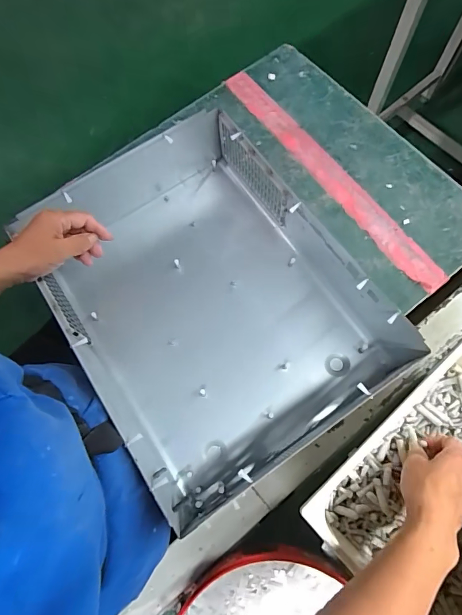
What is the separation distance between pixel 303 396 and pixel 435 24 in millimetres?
1508

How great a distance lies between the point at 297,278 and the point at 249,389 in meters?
0.174

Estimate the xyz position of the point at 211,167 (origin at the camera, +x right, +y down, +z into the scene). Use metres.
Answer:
(-0.031, -0.227, 0.634)

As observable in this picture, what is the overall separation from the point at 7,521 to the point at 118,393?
0.328 meters

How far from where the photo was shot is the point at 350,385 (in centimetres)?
50.9

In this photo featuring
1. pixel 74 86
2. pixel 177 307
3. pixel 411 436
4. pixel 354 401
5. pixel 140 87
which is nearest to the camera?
pixel 411 436

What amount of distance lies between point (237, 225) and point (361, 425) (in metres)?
0.336

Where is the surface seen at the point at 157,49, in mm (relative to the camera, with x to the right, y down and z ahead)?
(-396, -1400, 2123)

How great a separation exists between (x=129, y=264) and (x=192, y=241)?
0.334 ft

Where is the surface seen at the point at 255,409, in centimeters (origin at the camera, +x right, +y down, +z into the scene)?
(3.3, 13.6, 51.2)

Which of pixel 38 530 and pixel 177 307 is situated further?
pixel 177 307

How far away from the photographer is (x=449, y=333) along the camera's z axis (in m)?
0.533

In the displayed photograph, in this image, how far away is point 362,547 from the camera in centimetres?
41.5

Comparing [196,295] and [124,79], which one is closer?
[196,295]

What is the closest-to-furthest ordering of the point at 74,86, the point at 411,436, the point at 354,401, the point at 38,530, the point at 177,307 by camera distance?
the point at 38,530
the point at 411,436
the point at 354,401
the point at 177,307
the point at 74,86

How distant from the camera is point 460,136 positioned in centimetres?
154.5

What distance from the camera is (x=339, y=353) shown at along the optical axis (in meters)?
0.527

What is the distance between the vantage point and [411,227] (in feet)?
1.911

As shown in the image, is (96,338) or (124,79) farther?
(124,79)

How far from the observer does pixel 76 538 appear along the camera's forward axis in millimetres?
236

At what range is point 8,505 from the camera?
0.659 feet

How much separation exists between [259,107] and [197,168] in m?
0.166

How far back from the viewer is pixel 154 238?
0.587 m
